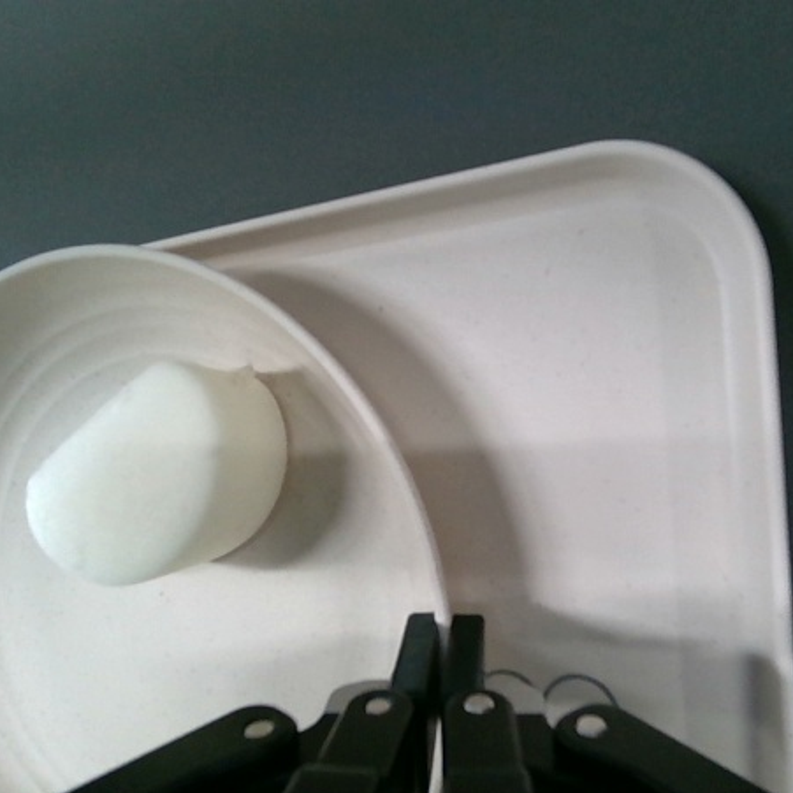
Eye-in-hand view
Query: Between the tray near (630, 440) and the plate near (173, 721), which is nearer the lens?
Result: the tray
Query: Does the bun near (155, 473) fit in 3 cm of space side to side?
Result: no
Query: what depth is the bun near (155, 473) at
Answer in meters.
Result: 0.151 m
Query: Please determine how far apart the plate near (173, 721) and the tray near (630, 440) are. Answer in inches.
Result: 6.3 in
